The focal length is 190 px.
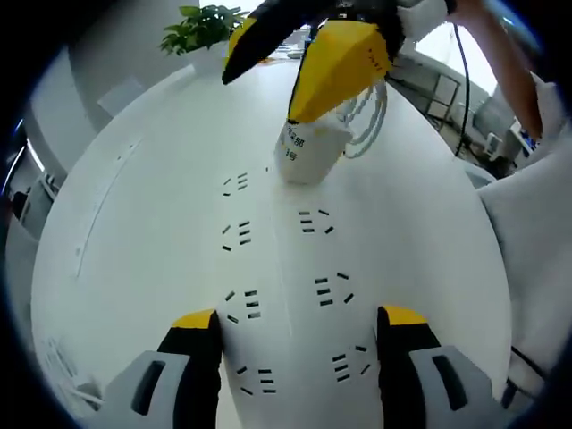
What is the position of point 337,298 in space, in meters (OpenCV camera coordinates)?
(0.025, 0.044, 0.101)

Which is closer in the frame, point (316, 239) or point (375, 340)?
point (375, 340)

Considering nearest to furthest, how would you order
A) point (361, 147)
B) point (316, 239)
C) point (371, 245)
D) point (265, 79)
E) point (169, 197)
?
1. point (316, 239)
2. point (371, 245)
3. point (169, 197)
4. point (361, 147)
5. point (265, 79)

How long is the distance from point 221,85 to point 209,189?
40.5 centimetres

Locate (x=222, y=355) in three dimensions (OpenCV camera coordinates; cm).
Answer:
(-4.1, 7.6, 8.4)

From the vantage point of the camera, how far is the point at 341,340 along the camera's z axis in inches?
3.42

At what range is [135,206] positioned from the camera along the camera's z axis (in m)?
0.175

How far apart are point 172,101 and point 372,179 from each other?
55.2 centimetres

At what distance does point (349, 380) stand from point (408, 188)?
0.187 metres

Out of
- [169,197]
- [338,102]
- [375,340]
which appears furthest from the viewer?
[169,197]

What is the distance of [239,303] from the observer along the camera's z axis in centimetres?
10.0

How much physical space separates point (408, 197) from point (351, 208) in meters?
0.070

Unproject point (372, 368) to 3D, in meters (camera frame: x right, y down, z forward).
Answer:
(0.043, 0.080, 0.075)

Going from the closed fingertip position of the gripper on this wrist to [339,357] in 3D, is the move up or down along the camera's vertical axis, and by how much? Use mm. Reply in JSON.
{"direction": "down", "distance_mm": 20}

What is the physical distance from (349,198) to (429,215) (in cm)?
9.0

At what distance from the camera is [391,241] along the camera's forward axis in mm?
146

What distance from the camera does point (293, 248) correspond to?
11.6 cm

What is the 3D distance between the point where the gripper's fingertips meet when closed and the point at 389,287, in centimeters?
7.6

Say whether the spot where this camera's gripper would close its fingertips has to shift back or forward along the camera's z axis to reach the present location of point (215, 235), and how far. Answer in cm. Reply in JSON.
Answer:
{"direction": "forward", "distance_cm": 2.9}

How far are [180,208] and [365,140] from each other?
227mm

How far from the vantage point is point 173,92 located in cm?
43.0

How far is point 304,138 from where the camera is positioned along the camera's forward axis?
10.5 centimetres

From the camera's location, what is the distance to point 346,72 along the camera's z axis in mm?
49

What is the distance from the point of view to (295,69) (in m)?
0.432

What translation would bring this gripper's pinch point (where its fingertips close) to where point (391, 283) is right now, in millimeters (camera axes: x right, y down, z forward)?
(78, -4, 3)

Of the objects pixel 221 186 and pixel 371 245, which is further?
pixel 221 186

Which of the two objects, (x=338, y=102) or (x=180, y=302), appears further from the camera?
(x=180, y=302)
